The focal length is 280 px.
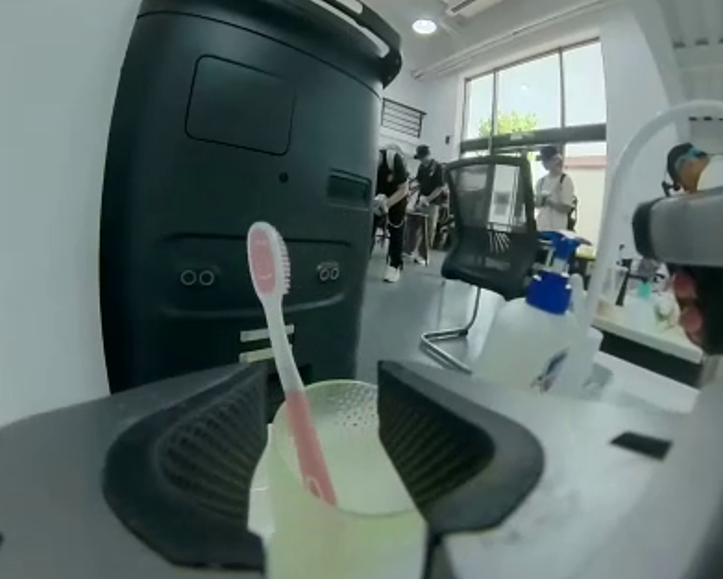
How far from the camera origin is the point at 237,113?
30.4 cm

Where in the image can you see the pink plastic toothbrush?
(283, 359)

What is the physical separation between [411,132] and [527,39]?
3322 millimetres

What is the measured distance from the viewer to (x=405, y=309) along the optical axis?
2.286 metres

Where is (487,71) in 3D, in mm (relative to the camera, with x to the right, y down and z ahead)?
(3003, -4636, 4778)

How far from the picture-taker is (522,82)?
4327mm

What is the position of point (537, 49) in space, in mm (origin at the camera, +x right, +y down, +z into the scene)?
(3573, -4265, 3645)

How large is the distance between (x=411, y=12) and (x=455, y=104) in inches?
92.45

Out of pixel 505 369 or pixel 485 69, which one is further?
pixel 485 69

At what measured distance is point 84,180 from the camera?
0.549 feet

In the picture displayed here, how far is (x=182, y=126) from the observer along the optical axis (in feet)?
0.880

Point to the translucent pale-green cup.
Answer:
(348,535)

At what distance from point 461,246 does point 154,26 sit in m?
1.537

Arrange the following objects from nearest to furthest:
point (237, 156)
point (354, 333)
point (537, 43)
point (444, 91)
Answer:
point (237, 156)
point (354, 333)
point (537, 43)
point (444, 91)

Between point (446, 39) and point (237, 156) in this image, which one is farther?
point (446, 39)

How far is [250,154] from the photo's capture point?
0.337 m

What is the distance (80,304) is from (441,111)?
7428mm

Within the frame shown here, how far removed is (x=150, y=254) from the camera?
30.4 cm

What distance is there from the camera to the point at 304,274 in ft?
1.547
